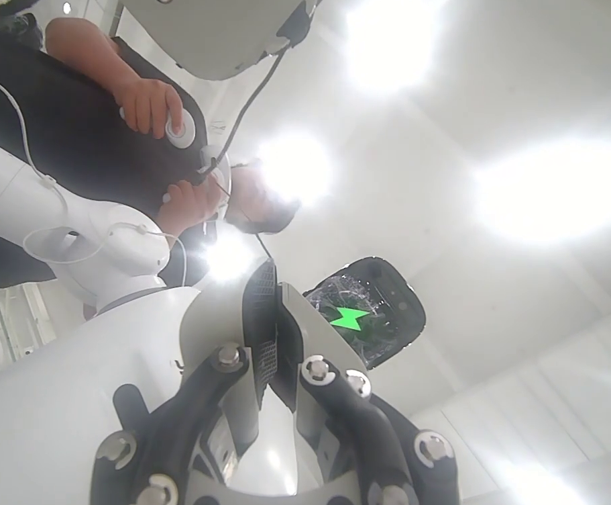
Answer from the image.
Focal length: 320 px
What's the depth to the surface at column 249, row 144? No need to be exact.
453 centimeters.

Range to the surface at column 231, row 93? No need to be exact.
423 centimeters.

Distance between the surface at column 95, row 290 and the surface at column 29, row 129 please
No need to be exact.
45 centimeters.

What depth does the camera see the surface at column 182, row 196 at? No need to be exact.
73 centimeters.

